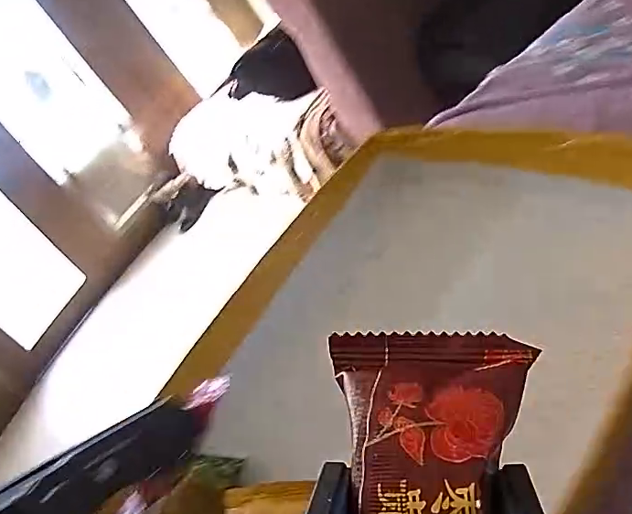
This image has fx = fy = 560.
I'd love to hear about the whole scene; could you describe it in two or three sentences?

A small dark red packet printed with flowers and yellow characters is at the bottom, between black gripper tips, with a pale, yellow-edged surface behind it. Bright windows and a bundle of white and striped material are at the upper left, while purple patterned fabric is at the upper right. A long black object and some colourful wrapper-like items can be seen at the lower left.

Which is nearer in depth, the point at x=188, y=19 or the red flower seen at x=468, y=422?

red flower seen at x=468, y=422

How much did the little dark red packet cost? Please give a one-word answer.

Unknown

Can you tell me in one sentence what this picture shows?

A dark red snack-style packet sits between two black gripper tips, above a pale surface with yellow edges in a bright room.

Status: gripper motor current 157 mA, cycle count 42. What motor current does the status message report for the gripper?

The reported gripper motor current is 157 mA.

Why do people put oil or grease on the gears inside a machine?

Oil or grease reduces friction and wear between the gear teeth, so they turn smoothly and last longer.

Quick one: depth of the point at x=82, y=14? Give it in meters. No need to be exact. Digits only.

2.71

